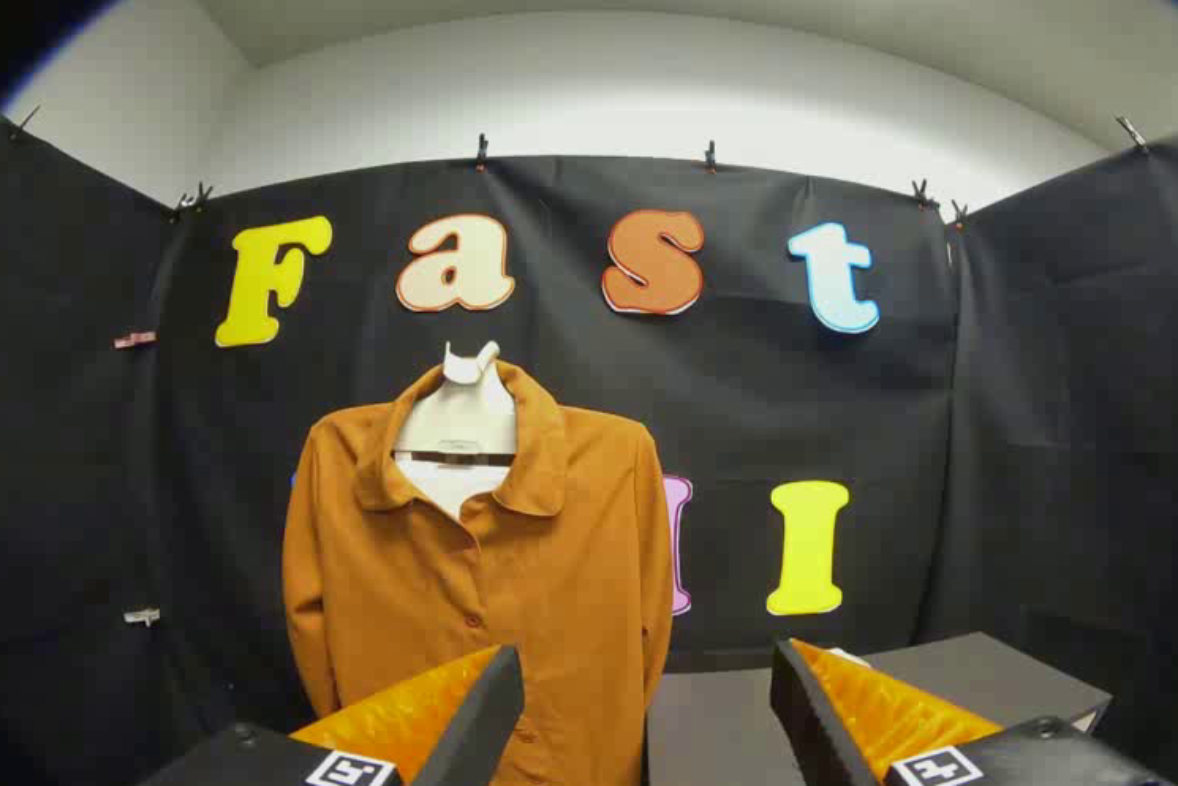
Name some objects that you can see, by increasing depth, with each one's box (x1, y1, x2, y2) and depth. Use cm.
- yellow letter: [215, 215, 332, 346], 82.7 cm
- yellow letter: [397, 214, 514, 312], 91.3 cm
- brown letter: [601, 210, 704, 315], 97.2 cm
- black curtain: [150, 157, 955, 726], 98.2 cm
- yellow letter: [767, 481, 849, 615], 98.5 cm

